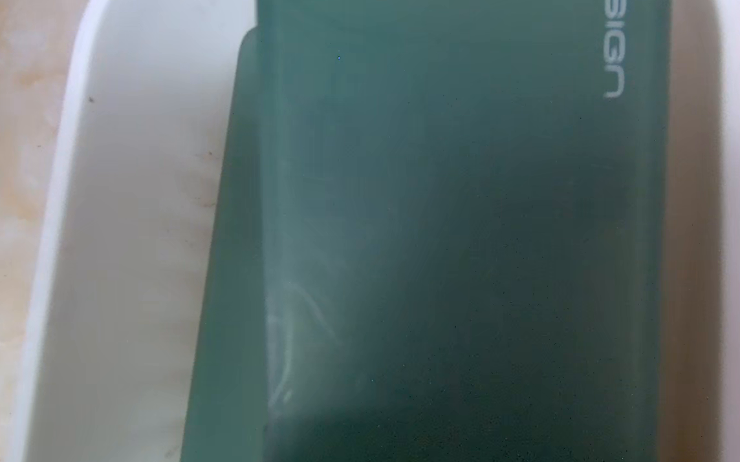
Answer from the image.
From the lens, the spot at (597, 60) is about 6.5 cm away.
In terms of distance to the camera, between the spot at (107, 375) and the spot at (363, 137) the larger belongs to the spot at (107, 375).
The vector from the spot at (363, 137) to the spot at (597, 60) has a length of 3.9 cm.
